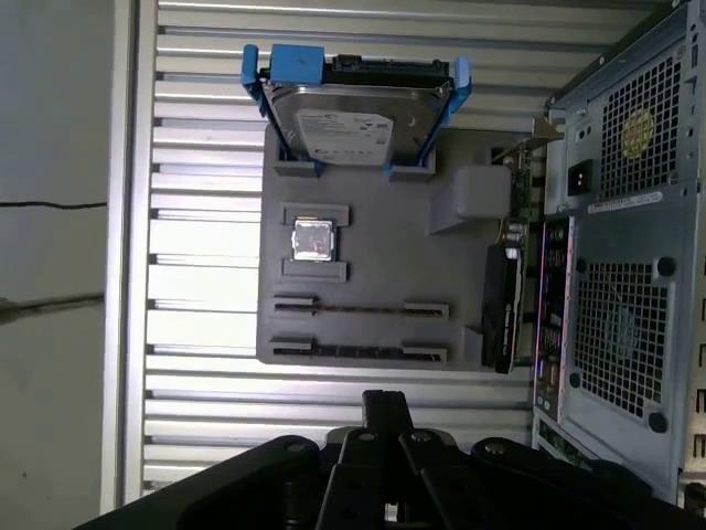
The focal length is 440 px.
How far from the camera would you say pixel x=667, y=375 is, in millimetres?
221
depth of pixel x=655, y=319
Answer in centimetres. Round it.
23
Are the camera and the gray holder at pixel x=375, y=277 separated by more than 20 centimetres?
yep
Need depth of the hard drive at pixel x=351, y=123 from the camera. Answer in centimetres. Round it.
27
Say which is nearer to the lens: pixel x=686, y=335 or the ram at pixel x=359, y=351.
pixel x=686, y=335
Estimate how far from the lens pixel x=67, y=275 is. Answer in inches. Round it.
46
